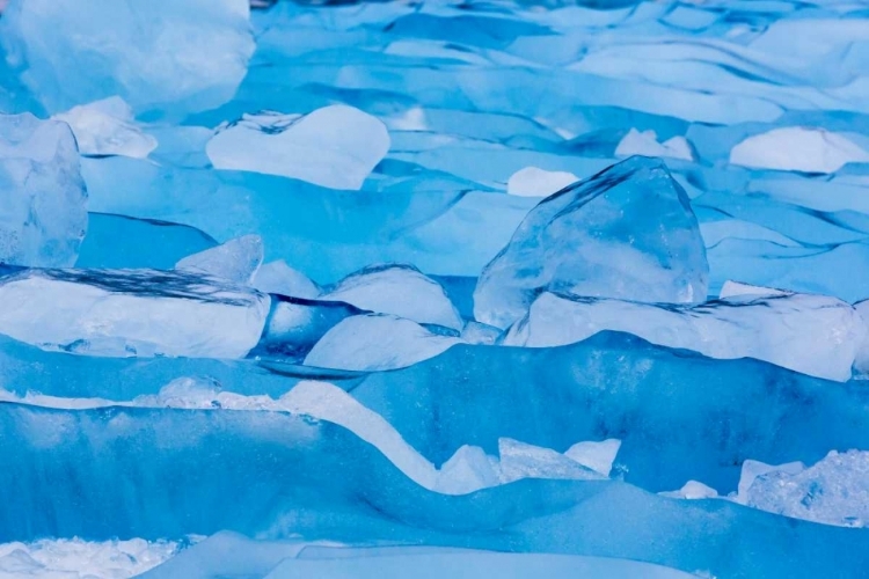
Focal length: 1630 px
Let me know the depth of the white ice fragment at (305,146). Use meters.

4.007 meters

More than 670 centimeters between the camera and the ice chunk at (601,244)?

nope

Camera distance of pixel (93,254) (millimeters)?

3502 millimeters

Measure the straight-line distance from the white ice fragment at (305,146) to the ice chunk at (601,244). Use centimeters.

111.9 centimeters

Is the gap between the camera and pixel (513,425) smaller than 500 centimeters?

yep

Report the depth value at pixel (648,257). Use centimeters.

313.0 centimeters

